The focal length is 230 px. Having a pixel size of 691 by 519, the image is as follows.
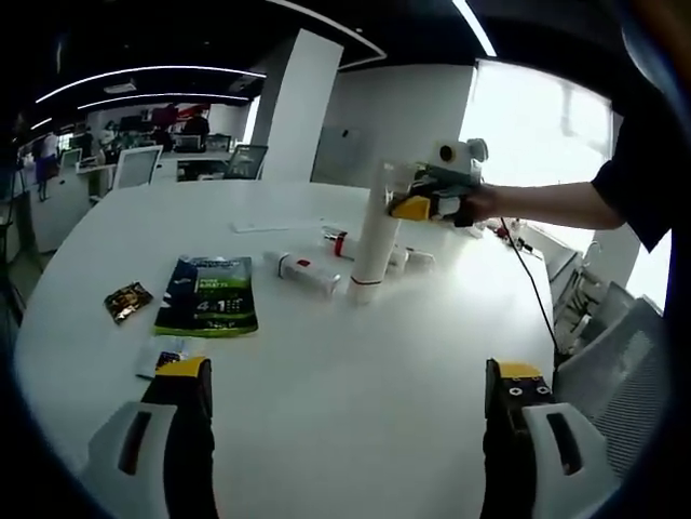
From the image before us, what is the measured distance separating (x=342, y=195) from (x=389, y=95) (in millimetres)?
2651

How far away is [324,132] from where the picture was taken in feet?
10.706

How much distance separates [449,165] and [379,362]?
10.57 inches

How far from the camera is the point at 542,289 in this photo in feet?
1.768

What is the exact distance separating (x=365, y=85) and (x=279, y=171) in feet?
6.500

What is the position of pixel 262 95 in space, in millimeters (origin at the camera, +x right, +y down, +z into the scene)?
(-1202, -2248, 2381)

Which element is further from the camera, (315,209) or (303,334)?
(315,209)

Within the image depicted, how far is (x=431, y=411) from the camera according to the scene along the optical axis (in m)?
0.165

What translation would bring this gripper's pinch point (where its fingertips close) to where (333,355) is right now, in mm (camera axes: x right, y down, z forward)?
(-14, 43, 85)

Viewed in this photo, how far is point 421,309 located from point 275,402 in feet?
0.777

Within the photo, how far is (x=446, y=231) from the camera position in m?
0.826

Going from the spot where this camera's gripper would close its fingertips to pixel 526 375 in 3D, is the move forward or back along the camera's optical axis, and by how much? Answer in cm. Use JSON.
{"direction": "back", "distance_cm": 5.2}

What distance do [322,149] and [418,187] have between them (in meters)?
3.538

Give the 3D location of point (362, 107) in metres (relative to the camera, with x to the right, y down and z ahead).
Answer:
(0.185, -2.316, 2.939)

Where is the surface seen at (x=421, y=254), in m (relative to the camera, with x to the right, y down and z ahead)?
(0.142, -0.009, 0.439)

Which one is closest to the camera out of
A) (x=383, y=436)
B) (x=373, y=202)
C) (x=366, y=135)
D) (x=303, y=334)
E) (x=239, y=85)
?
(x=383, y=436)

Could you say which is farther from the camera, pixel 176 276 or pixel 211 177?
pixel 211 177

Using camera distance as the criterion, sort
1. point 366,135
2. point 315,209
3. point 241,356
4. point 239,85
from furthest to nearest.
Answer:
1. point 239,85
2. point 366,135
3. point 315,209
4. point 241,356

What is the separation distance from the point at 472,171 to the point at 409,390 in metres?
0.283

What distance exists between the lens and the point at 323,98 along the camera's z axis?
248.7cm

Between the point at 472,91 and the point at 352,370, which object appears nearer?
the point at 352,370

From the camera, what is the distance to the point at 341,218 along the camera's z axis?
0.633 metres

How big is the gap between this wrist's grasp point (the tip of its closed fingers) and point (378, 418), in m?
0.090

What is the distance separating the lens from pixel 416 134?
96.99 inches

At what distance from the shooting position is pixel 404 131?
256.1 centimetres

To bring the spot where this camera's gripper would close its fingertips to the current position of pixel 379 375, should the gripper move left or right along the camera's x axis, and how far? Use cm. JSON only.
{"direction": "right", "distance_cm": 3.1}

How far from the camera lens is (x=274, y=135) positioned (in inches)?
93.43
